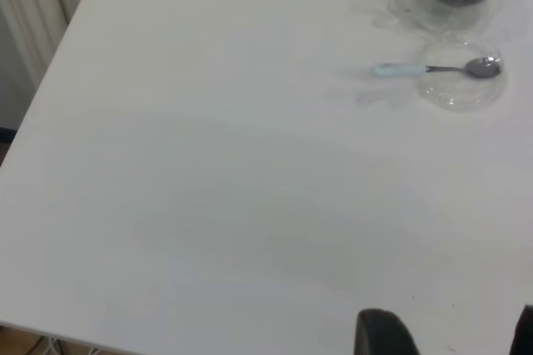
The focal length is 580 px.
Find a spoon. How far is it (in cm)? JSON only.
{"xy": [482, 67], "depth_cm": 57.7}
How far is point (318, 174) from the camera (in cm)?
53.6
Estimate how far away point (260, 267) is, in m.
0.499
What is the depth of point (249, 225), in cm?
51.6
